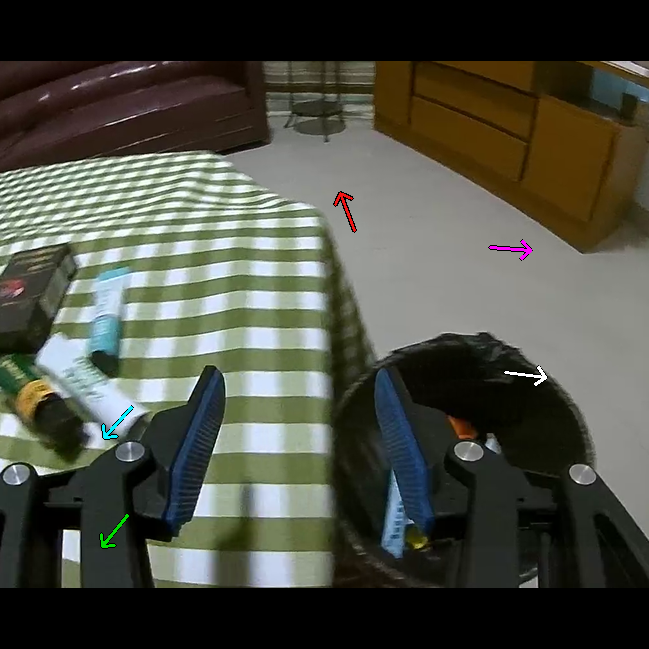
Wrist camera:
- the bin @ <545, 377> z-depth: 30 cm
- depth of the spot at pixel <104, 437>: 15 cm
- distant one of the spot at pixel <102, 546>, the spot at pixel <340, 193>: the spot at pixel <340, 193>
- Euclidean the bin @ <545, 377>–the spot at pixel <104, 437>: 32 cm
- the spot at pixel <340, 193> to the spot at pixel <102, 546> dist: 149 cm
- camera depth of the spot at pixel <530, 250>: 119 cm
